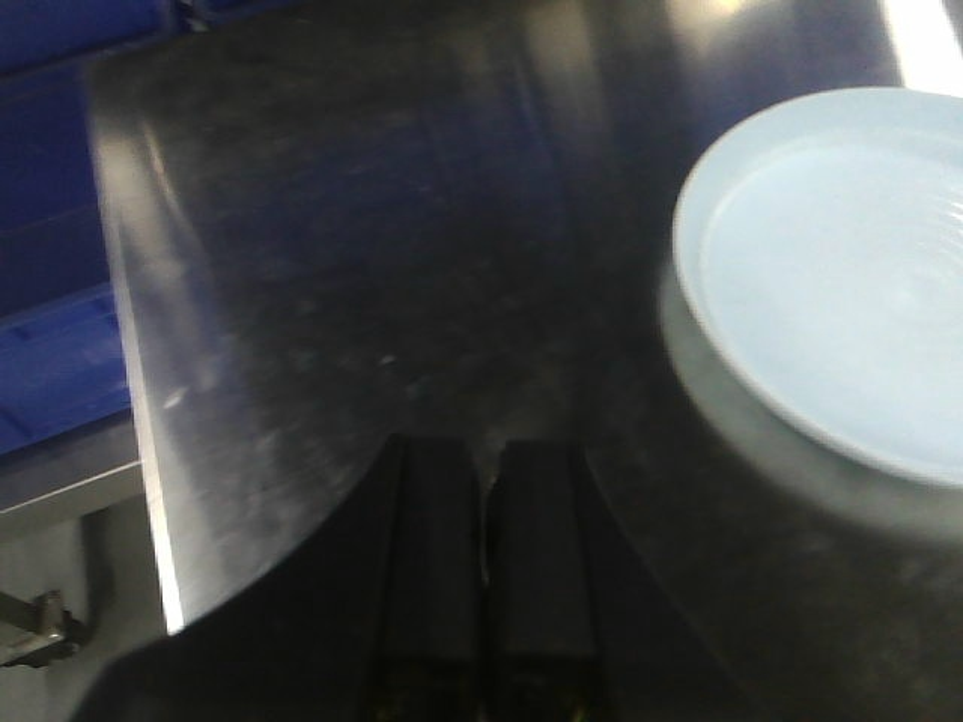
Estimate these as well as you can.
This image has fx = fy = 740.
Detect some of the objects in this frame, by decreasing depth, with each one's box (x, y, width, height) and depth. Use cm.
- blue plastic crate: [0, 284, 129, 169], 76.3 cm
- white plate: [674, 89, 289, 395], 31.1 cm

